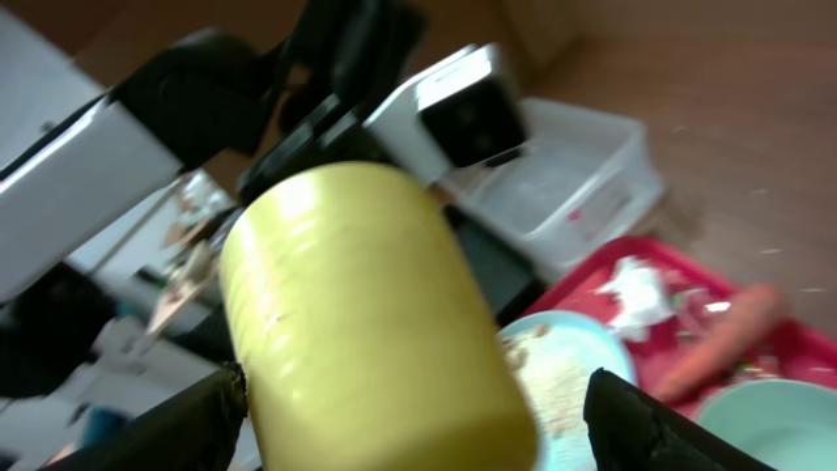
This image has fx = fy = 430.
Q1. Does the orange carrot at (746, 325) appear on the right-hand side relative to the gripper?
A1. yes

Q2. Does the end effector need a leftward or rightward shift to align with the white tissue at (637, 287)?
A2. right

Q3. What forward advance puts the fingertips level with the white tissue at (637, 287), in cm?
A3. 29

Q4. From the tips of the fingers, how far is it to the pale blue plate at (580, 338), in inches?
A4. 16

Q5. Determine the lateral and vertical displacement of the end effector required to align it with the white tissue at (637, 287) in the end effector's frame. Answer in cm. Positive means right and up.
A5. (22, -15)

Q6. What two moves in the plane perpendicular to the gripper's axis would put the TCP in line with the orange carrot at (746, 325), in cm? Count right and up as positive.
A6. (26, -13)

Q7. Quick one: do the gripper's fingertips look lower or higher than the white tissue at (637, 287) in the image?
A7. lower

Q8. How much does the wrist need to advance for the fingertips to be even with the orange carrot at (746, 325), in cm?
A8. 21

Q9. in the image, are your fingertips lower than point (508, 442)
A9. no

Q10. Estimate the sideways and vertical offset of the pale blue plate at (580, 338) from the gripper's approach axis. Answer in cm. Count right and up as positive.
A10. (18, -22)

